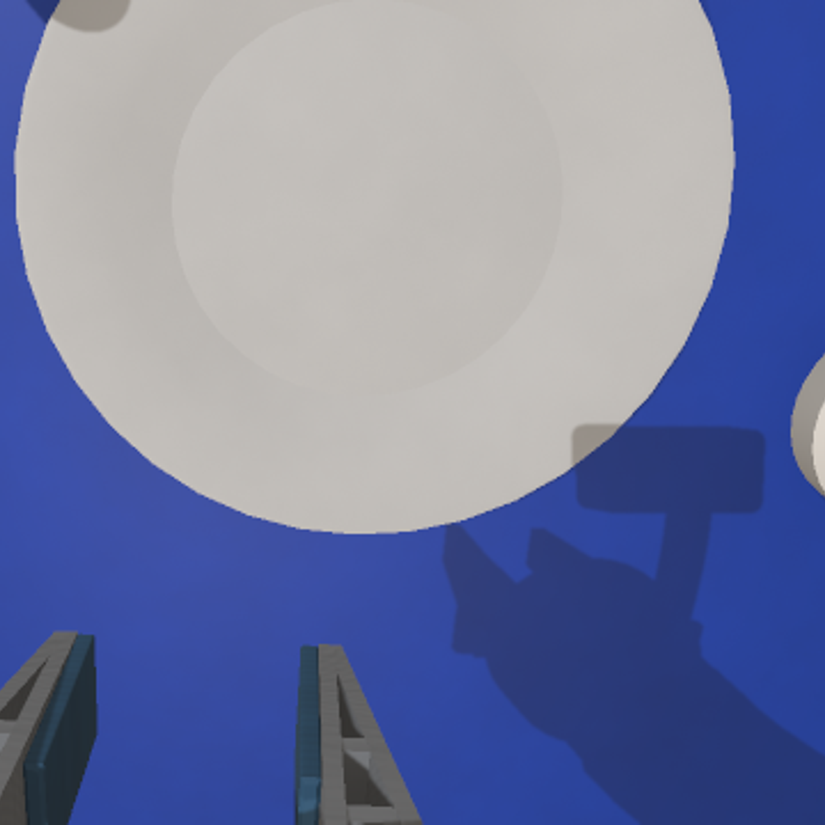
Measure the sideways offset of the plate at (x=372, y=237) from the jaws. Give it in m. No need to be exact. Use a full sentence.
With respect to the gripper tips, the lateral displacement of the plate at (x=372, y=237) is 0.04 m right.
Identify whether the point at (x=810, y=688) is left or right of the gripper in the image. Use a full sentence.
To bring the tool in line with the point at (x=810, y=688), nudge it right.
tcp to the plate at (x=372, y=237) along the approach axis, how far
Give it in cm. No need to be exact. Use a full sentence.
Only counting the approach direction, the plate at (x=372, y=237) is forward of the fingertip plane by 24 cm.
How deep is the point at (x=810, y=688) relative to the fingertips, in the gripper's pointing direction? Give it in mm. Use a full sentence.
Projected onto the approach axis, the distance from the fingertips to the point at (x=810, y=688) comes to 251 mm.
